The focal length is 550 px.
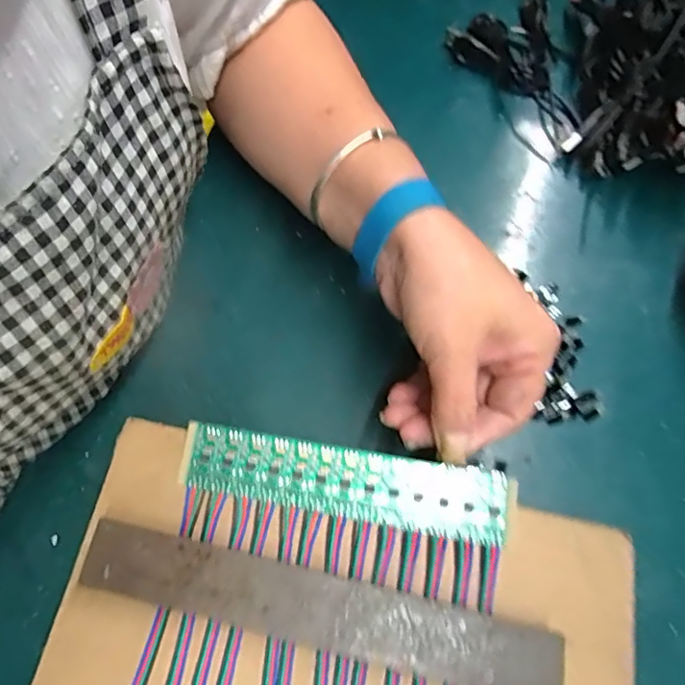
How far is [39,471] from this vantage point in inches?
11.89

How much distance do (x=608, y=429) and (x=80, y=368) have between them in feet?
0.956

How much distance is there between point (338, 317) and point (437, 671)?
0.201 meters

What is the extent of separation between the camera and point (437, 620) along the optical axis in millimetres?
243

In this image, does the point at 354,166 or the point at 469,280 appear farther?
the point at 354,166

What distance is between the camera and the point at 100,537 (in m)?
0.243

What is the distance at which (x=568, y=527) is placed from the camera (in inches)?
10.88

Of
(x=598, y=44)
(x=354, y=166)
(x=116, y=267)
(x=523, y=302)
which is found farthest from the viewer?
(x=598, y=44)

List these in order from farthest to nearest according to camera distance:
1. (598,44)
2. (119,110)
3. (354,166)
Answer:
1. (598,44)
2. (354,166)
3. (119,110)

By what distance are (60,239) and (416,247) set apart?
16.0 cm

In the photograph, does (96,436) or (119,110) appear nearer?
(119,110)

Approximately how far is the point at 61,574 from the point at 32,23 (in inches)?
10.30

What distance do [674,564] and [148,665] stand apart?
0.888 ft

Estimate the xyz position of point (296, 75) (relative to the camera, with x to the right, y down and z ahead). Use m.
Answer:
(-0.029, -0.160, 0.334)

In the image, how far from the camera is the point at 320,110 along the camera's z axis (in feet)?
1.063

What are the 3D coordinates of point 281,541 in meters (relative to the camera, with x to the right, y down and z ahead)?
(-0.030, 0.096, 0.264)

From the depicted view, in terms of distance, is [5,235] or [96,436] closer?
[5,235]

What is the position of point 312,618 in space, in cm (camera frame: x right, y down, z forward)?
(-1.4, 11.9, 23.8)

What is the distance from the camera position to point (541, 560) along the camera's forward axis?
27.0 cm

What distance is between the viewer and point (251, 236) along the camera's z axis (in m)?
0.372

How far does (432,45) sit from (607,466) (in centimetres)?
34.3

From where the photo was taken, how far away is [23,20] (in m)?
0.186

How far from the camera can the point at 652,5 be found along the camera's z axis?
42.2 centimetres
